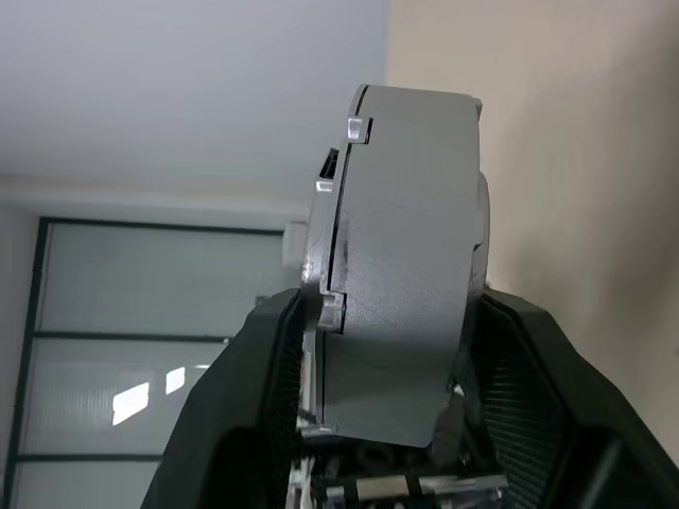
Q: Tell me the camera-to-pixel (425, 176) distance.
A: 8.9 centimetres.
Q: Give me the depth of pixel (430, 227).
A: 8.5 centimetres.
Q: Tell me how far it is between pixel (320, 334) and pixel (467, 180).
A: 4.4 centimetres.
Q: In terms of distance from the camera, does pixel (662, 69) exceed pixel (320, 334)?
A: Yep.
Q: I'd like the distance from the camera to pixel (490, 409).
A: 8.2 centimetres.
